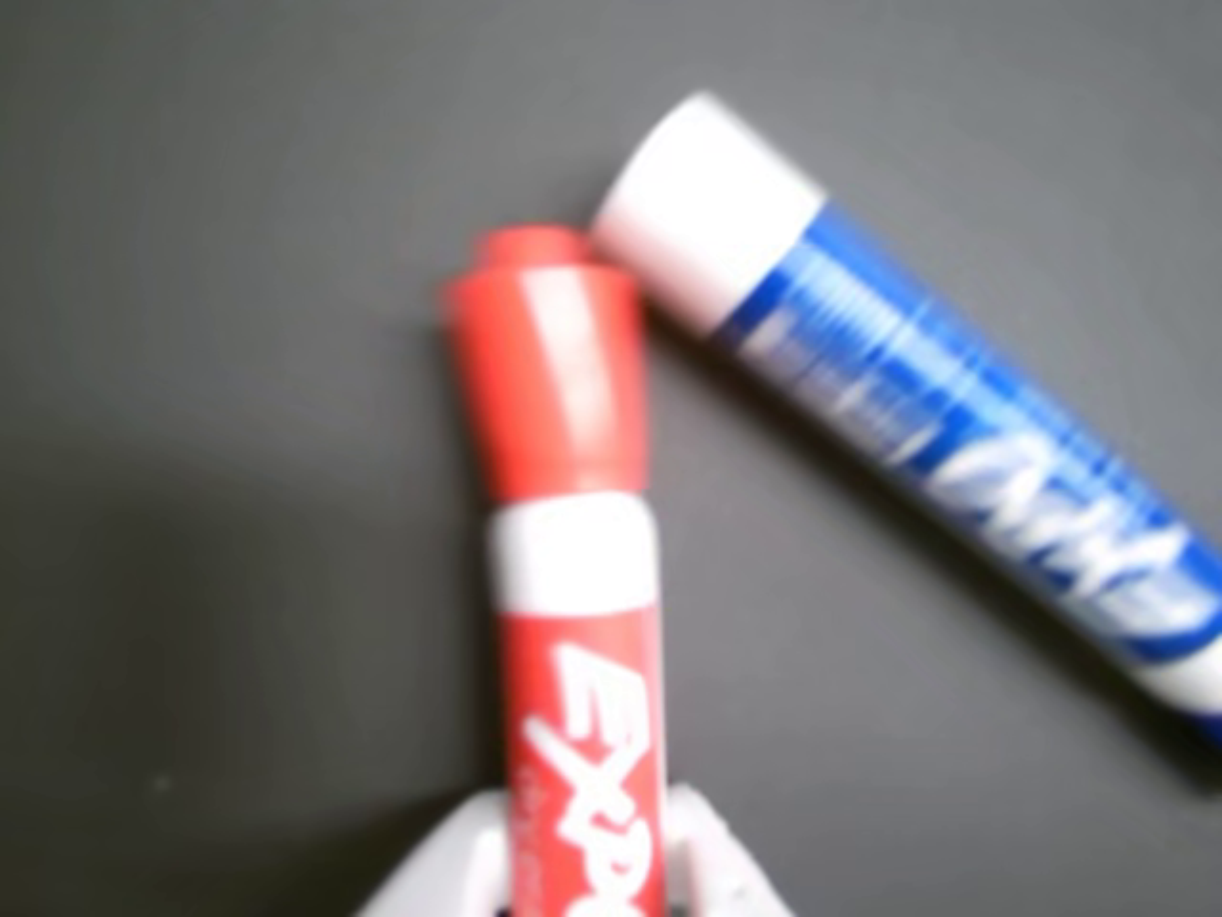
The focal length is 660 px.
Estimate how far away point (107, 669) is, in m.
0.08
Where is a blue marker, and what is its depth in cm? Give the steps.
Location: (732, 237)
Edge pixels: (900, 479), (1003, 358)
Size in the image = √((1003 − 900)² + (479 − 358)²) = 159 px
True size ≈ 1.7 cm
Depth = focal length × true size ÷ size in the image = 660 × 1.7 ÷ 159 = 7.1 cm
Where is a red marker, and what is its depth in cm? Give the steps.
Location: (545, 319)
Edge pixels: (494, 582), (658, 564)
Size in the image = √((658 − 494)² + (582 − 564)²) = 165 px
True size ≈ 1.7 cm
Depth = focal length × true size ÷ size in the image = 660 × 1.7 ÷ 165 = 6.8 cm
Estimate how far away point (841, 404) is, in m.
0.07
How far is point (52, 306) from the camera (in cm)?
7.7
